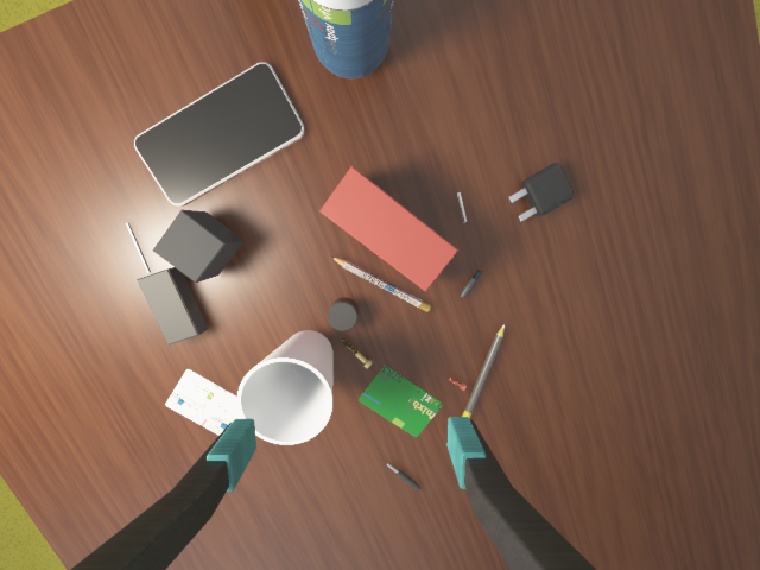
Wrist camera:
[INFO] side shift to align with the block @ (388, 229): Right 18 mm
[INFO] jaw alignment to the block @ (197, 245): Left 156 mm; up 54 mm
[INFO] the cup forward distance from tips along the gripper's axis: 207 mm
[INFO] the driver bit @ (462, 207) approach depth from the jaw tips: 246 mm
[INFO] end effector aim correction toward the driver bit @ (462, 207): Right 97 mm; up 91 mm
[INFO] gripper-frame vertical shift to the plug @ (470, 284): Up 10 mm
